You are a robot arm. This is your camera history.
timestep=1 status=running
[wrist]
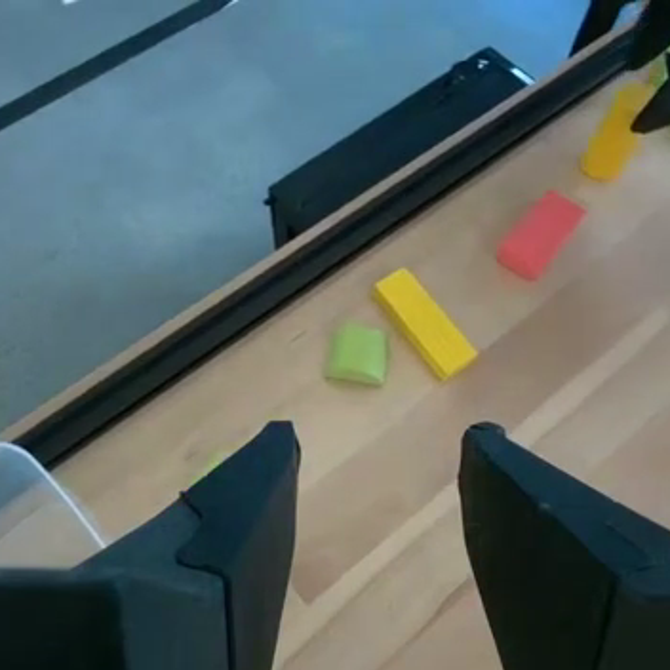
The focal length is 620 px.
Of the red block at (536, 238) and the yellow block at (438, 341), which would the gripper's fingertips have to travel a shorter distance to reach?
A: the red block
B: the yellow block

B

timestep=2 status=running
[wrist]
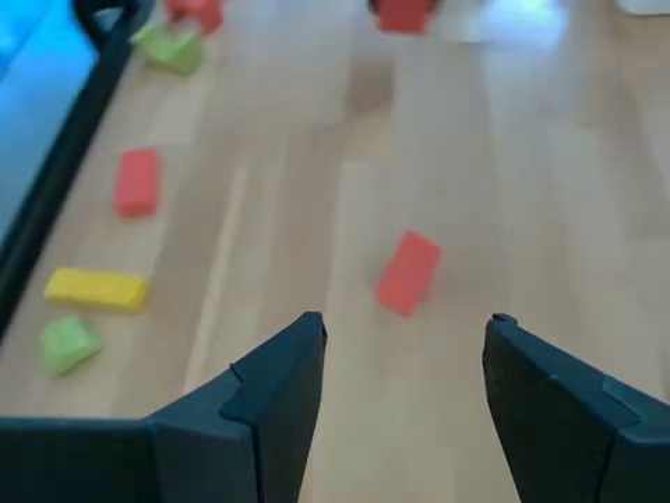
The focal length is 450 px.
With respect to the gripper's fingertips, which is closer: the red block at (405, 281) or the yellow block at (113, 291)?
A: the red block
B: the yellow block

A

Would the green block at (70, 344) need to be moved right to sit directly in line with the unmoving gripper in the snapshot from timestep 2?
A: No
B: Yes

B

